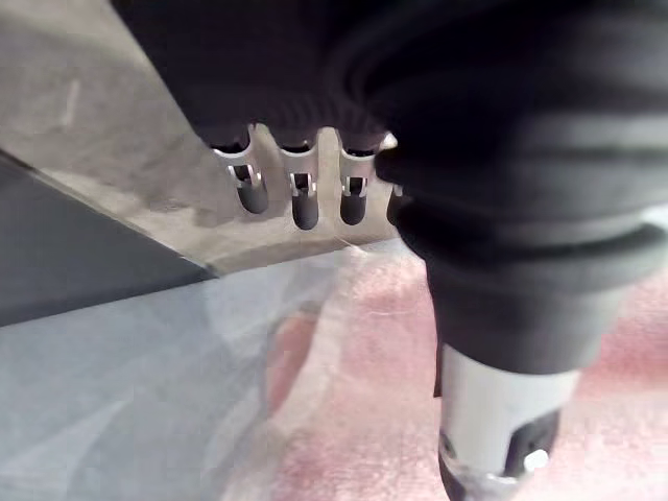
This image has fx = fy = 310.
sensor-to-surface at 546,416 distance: 7.1 centimeters
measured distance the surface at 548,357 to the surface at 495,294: 1.8 centimeters
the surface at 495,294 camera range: 5.9 centimeters
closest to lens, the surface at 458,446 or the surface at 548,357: the surface at 548,357
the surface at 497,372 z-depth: 6.8 centimeters
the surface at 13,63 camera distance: 9.1 centimeters
